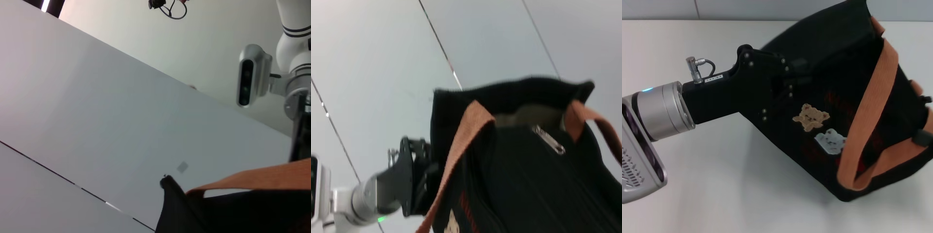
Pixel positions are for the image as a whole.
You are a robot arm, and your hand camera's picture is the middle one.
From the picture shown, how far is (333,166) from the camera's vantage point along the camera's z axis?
0.869 meters

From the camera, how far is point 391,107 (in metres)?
0.950

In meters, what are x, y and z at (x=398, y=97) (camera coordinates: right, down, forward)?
(-0.200, -0.056, 0.962)

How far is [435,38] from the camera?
3.394ft

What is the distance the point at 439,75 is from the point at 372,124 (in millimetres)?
257

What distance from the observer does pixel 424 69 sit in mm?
1007

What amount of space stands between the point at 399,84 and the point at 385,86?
41mm

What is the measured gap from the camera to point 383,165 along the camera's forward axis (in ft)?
3.017

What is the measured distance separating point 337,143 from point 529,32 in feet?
1.893

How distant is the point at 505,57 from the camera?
0.872 m

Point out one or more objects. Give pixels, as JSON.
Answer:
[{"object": "zipper", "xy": [550, 141]}, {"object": "bag", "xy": [533, 194]}]

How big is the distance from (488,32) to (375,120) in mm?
402

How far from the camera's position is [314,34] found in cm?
89.1

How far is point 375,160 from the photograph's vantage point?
911 mm

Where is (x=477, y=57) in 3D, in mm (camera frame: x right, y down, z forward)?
(31, -173, 948)
